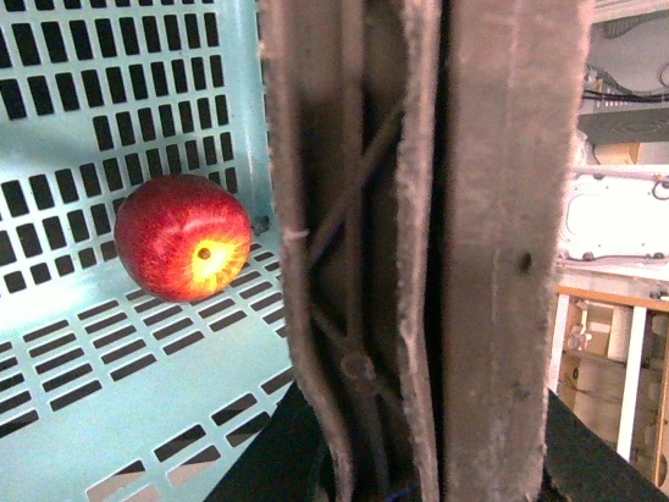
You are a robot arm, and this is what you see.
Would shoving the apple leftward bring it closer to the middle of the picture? No
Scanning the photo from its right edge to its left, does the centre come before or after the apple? Before
